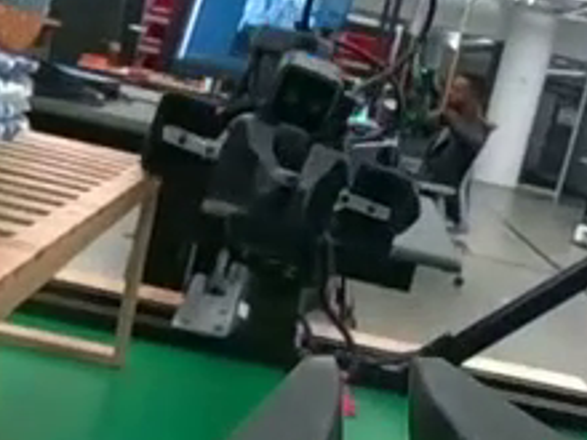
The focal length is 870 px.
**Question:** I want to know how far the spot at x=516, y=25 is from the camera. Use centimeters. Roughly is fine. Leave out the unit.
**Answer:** 496

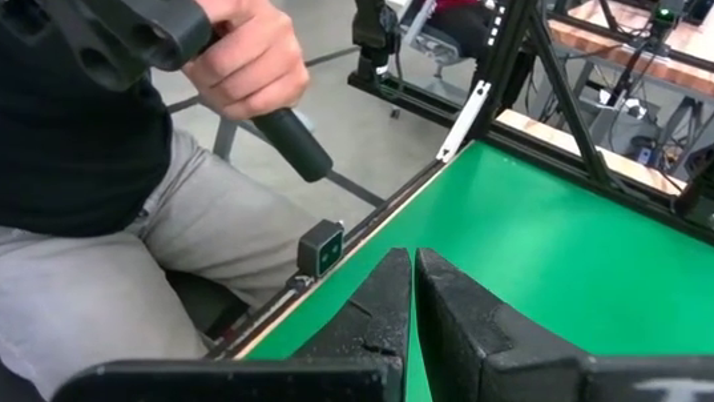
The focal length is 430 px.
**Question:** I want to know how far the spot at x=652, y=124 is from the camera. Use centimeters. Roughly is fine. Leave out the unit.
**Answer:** 265

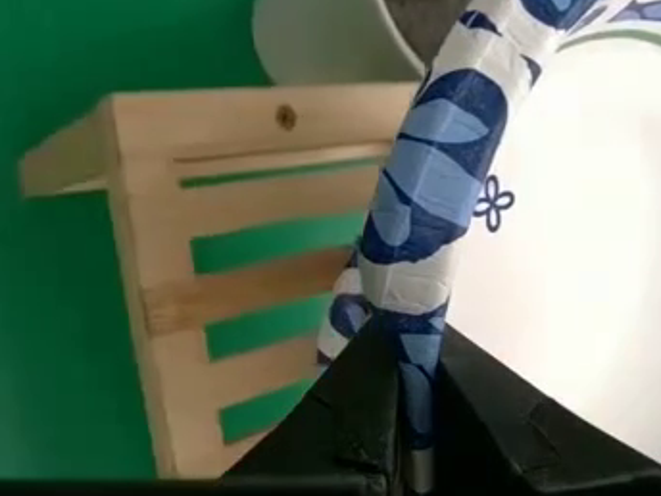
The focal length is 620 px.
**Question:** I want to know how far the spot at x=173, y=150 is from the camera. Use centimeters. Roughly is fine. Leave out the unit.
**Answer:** 19

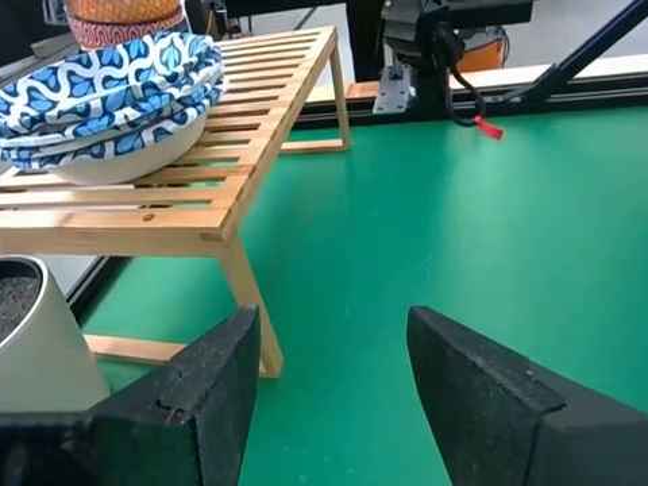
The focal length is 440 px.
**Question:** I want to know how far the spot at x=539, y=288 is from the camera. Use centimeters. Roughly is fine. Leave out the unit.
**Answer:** 40

